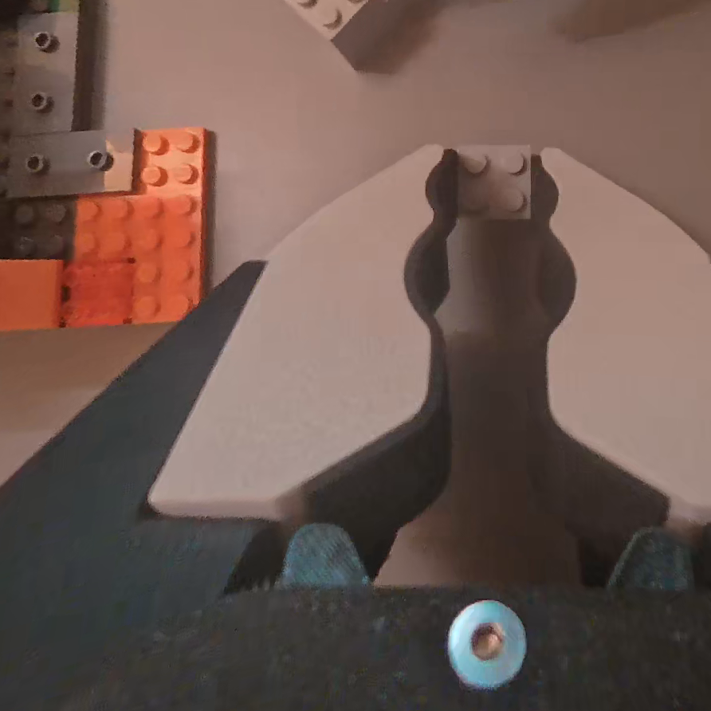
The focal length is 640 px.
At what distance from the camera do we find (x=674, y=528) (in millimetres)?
63

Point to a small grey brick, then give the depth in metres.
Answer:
[496,182], 0.131 metres

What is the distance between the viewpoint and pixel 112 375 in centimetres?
18.0

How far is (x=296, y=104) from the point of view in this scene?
0.16m

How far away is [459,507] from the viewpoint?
0.16 meters

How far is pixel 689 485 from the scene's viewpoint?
64 millimetres

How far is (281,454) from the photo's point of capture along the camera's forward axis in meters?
0.07

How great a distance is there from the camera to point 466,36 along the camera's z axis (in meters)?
0.15

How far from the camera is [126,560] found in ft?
0.23
